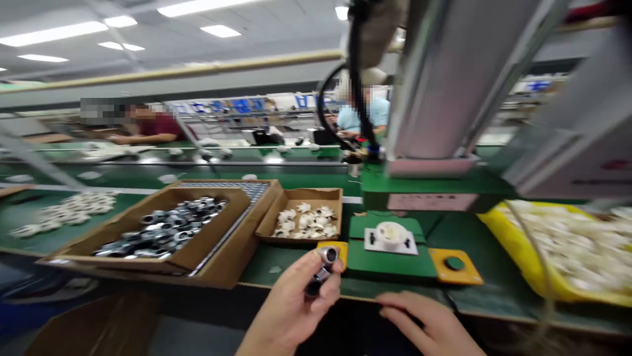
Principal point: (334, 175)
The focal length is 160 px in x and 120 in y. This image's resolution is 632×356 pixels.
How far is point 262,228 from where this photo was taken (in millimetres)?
401

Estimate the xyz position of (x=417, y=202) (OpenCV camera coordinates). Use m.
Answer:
(0.077, 0.033, 0.145)

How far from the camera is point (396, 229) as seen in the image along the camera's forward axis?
0.313 meters

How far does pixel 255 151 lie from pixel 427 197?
1387 mm

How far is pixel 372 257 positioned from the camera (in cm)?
31.9

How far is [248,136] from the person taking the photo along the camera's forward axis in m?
1.246

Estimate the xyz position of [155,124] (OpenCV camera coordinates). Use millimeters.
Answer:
(-2005, -758, 1743)

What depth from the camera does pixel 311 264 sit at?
0.181 m

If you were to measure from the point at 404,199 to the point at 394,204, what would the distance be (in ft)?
0.038

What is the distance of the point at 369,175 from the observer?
162 millimetres

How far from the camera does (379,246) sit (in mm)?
322

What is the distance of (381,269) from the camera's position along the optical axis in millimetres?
297

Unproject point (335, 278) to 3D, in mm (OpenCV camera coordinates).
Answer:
(2, 166, 188)

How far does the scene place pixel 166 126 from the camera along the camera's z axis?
1695 millimetres
